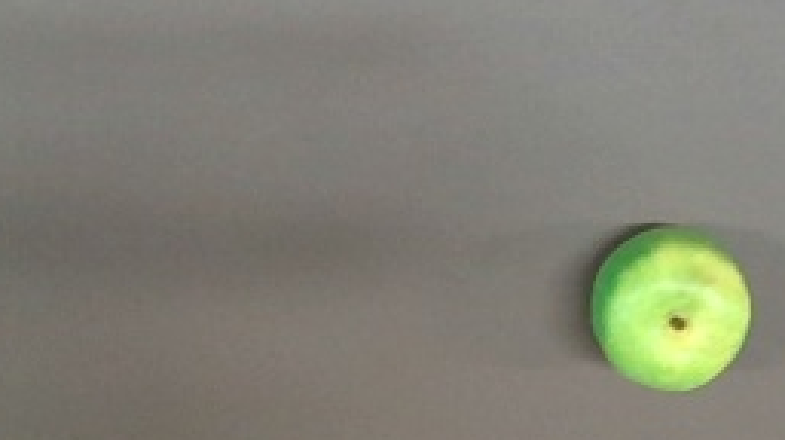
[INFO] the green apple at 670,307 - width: 3.2 in
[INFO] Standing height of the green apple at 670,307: 2.7 in
